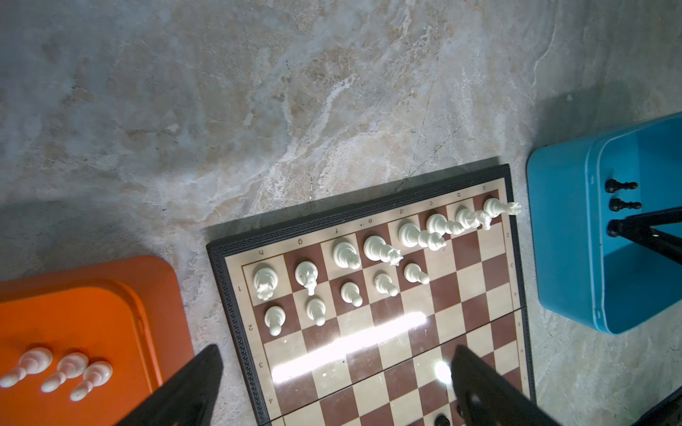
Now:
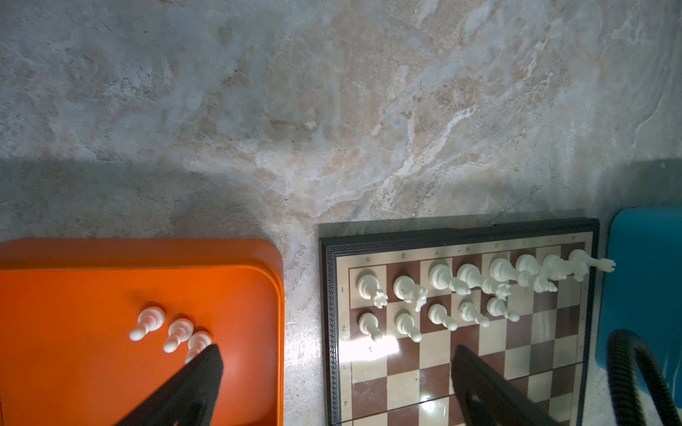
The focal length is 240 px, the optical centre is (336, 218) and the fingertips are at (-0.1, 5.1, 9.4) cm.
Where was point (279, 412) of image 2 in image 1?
out of view
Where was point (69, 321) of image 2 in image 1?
out of view
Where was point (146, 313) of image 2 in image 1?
[25, 356]
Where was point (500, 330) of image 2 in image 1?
[424, 295]
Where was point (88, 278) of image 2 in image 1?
out of view
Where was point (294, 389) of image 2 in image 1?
[220, 398]
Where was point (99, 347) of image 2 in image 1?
out of view
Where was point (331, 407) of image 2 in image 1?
[256, 408]
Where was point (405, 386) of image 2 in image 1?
[332, 371]
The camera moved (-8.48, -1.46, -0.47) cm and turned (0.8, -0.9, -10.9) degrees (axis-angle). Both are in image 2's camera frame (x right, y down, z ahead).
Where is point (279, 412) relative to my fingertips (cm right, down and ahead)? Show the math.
Same point in image 1: out of view, so can't triangulate
Depth by eye ≈ 14.4 cm
Right of the camera ≈ -3.4 cm
Down from the camera ≈ 10.9 cm
Offset = (right, down, depth) - fingertips = (-3.4, 10.9, 14.4) - (-0.1, 5.1, 9.4) = (-3.3, 5.8, 5.0) cm
Between the fingers? no
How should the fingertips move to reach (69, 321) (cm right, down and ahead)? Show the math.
Same point in image 1: out of view, so can't triangulate
Depth by eye ≈ 16.3 cm
Right of the camera ≈ -18.2 cm
Down from the camera ≈ 6.6 cm
Offset = (right, down, depth) - fingertips = (-18.2, 6.6, 16.3) - (-0.1, 5.1, 9.4) = (-18.1, 1.5, 6.9) cm
Between the fingers? no
